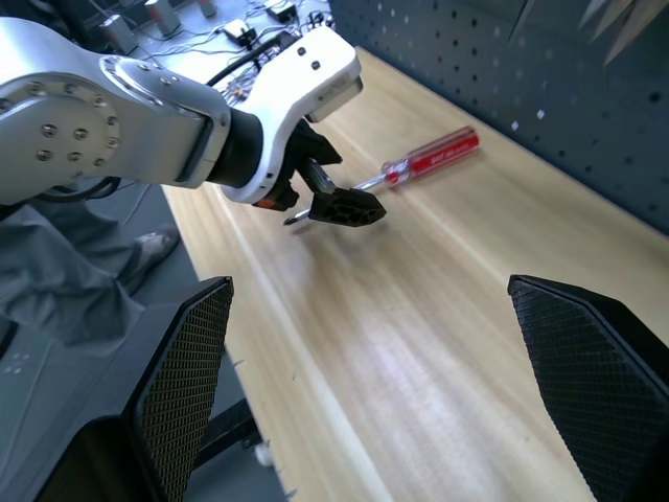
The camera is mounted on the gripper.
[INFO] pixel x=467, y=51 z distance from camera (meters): 0.336
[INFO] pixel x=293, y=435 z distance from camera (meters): 0.261
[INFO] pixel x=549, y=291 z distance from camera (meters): 0.086
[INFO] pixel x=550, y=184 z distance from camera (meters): 0.309
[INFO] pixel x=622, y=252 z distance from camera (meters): 0.264
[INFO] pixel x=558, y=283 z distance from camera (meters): 0.088
